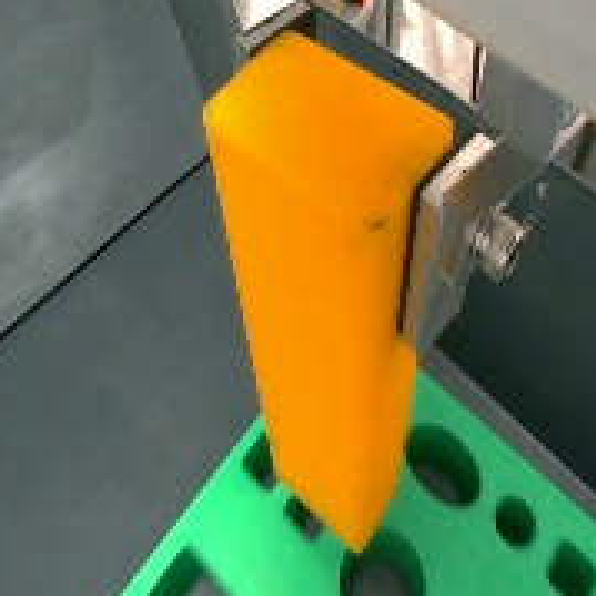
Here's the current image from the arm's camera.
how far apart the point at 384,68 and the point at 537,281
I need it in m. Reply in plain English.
The point at 537,281 lies at a distance from the point at 384,68 of about 0.162 m.
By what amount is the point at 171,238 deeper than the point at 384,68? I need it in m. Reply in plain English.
Subtracting the depth of the point at 384,68 from that of the point at 171,238 gives 0.126 m.
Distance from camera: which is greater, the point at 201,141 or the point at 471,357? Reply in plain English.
Of the point at 201,141 and the point at 471,357, the one farther from the camera is the point at 201,141.
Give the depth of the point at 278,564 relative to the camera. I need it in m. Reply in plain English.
The depth of the point at 278,564 is 0.315 m.
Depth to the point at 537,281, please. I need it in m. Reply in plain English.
In camera coordinates, the point at 537,281 has a depth of 0.359 m.
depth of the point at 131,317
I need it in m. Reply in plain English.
The point at 131,317 has a depth from the camera of 0.476 m.
